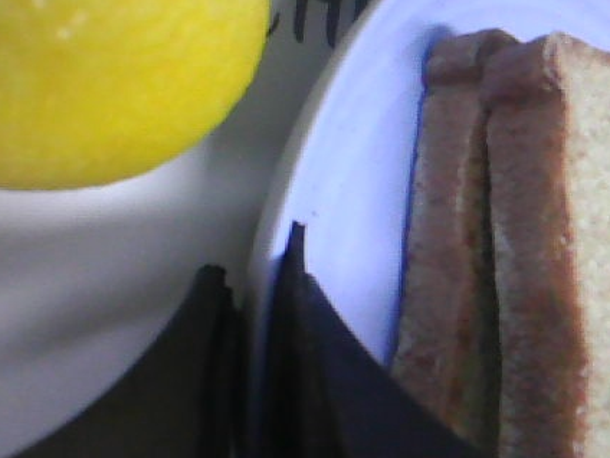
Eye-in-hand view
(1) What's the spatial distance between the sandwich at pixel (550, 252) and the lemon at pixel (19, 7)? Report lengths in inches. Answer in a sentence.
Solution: That's roughly 4.4 inches.
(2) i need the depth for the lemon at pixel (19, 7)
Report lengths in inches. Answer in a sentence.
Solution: It's 2.9 inches away.
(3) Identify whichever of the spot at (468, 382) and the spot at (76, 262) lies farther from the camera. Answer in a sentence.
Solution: The spot at (468, 382), it's more distant.
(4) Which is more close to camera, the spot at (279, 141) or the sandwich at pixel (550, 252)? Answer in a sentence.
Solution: The sandwich at pixel (550, 252) is in front.
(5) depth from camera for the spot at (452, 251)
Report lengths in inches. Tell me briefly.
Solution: About 6.5 inches.
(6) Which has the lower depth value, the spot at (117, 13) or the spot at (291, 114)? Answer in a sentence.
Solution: It looks like the spot at (117, 13) is nearer.
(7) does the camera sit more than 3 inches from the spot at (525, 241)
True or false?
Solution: true
